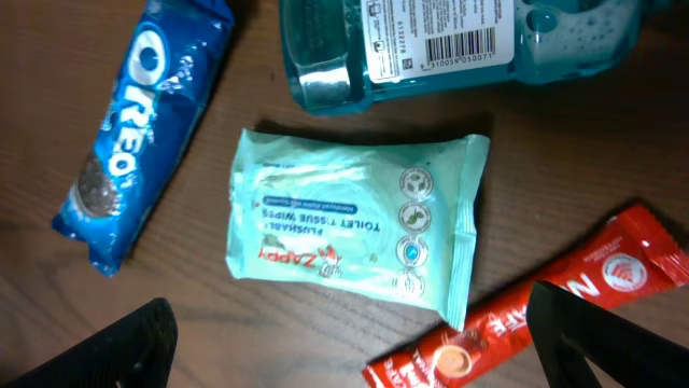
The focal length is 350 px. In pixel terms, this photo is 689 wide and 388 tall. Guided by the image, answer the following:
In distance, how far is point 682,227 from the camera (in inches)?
5.58

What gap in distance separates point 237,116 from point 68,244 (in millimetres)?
184

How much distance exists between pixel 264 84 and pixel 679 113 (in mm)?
192

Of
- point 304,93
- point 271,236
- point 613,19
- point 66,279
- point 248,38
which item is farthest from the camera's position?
point 66,279

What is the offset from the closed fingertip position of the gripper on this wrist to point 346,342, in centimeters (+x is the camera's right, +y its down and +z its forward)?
(0.3, 5.0, 10.3)

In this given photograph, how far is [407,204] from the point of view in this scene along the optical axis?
15.5cm

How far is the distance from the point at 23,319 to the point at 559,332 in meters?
0.399

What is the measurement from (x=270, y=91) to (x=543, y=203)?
15.1cm

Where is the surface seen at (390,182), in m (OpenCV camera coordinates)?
(0.022, -0.004, 0.157)

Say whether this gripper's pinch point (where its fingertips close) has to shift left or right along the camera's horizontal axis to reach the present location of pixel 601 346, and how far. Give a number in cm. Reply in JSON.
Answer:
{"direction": "right", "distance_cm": 5.1}

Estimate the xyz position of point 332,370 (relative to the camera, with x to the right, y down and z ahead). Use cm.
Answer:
(-0.5, 10.3, 20.3)

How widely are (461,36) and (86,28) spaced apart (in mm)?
254

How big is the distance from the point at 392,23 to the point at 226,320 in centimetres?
19.8

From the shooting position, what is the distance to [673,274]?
0.443 ft

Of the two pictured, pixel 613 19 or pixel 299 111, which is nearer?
pixel 613 19

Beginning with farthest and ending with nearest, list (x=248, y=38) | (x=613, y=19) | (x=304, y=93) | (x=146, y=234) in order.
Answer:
(x=146, y=234)
(x=248, y=38)
(x=304, y=93)
(x=613, y=19)

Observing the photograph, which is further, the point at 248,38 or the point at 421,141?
the point at 248,38

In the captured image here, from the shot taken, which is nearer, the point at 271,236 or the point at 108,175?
the point at 271,236

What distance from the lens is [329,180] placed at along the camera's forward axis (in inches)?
6.58

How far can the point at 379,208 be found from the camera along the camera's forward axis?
0.525ft

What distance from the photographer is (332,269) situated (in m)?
0.168

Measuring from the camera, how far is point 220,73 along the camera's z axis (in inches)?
8.19

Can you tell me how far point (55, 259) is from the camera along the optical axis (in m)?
0.277

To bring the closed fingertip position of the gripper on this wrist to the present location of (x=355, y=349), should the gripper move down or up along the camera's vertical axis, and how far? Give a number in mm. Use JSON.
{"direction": "down", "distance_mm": 54}

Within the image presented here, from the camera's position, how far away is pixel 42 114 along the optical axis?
10.38 inches

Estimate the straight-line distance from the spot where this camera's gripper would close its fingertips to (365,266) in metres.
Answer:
0.069

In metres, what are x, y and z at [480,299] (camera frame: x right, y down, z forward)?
(0.069, 0.053, 0.172)
